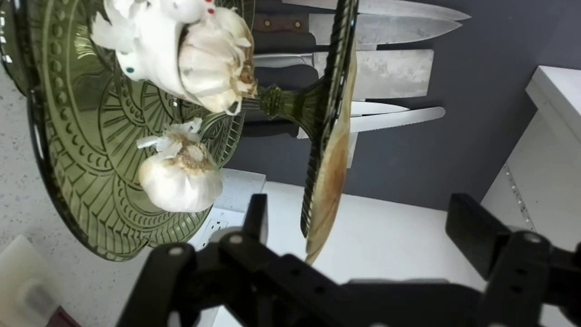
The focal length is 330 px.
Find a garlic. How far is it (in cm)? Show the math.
Pixel: (180, 180)
Edge pixels: (140, 184), (212, 158)
Size in pixels = √((212 − 140)² + (184 − 158)²) = 77 px
Physical size ≈ 4.8 cm
Distance = focal length × physical size / size in pixels = 330 × 4.8 / 77 = 20.6 cm
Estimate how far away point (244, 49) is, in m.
0.17
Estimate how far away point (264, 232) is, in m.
0.14
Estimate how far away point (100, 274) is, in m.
0.37
